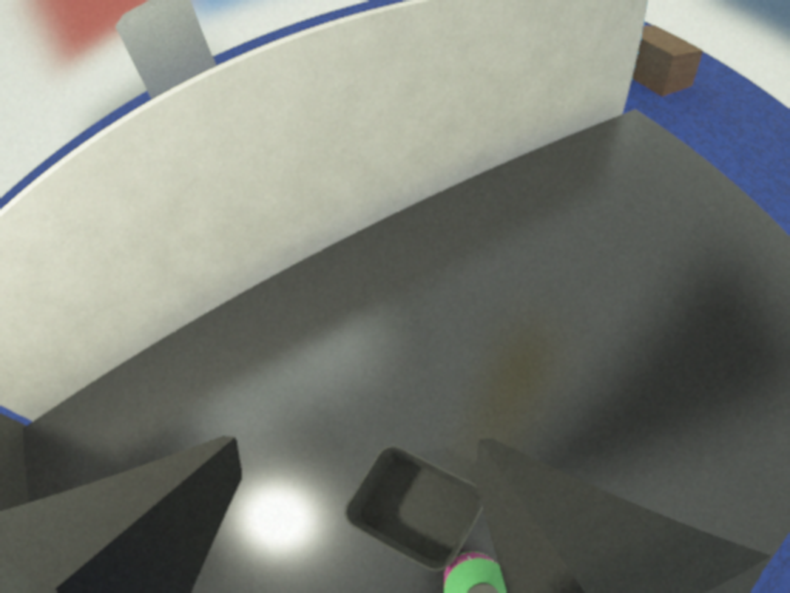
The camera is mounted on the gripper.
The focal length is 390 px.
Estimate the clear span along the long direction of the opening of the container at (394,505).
Approx. 12.9 cm.
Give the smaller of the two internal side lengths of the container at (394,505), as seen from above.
Approx. 10.3 cm.
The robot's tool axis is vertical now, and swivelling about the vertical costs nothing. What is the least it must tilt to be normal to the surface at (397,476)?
Approx. 0°.
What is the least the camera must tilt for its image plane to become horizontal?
Approx. 33°.
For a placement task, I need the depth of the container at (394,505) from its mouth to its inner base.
Approx. 8.3 cm.
